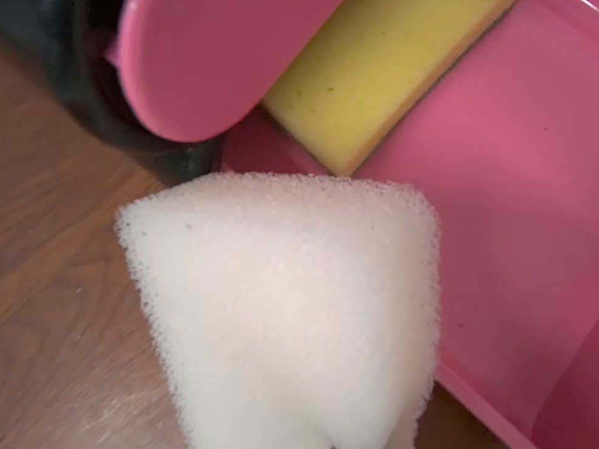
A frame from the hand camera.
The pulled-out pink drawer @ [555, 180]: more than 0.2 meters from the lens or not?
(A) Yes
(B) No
(B)

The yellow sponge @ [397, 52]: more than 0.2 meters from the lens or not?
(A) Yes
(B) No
(B)

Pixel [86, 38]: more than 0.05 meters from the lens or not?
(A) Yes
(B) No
(A)

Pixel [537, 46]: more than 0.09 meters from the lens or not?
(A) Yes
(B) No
(A)

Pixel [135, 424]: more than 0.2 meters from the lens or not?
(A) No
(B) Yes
(A)

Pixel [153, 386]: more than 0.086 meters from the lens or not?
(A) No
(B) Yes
(B)

